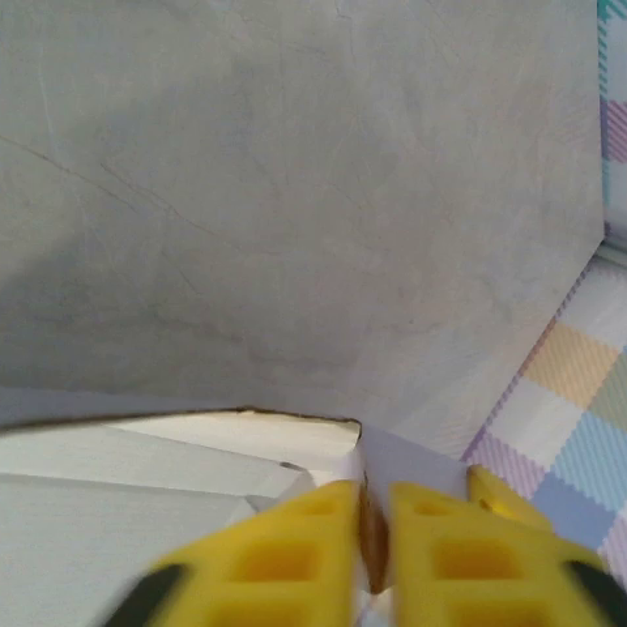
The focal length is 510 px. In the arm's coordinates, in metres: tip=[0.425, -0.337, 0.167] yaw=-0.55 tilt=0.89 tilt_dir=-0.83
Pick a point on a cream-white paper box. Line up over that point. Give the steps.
Cream-white paper box: at (156, 457)
Where the gripper would land: (39, 250)
Offset right in the image ~ 0.007 m
Offset up in the image ~ -0.115 m
Image right, in the arm's axes = (cos(yaw), sin(yaw)) = (cos(-0.55), sin(-0.55)) = (0.853, -0.523)
Image up, in the arm's axes = (-sin(yaw), cos(yaw)) = (0.523, 0.853)
Move = offset right * image right + offset up * image up = 0.007 * (0.853, -0.523) + (-0.115) * (0.523, 0.853) = (-0.054, -0.102) m
Goal = tip + move = (0.425, -0.337) + (-0.054, -0.102) = (0.371, -0.439) m
Length of the move = sqrt((-0.054)**2 + (-0.102)**2) = 0.115 m
Lined up before the move (within 0.02 m)? 0.115 >= 0.02, so no
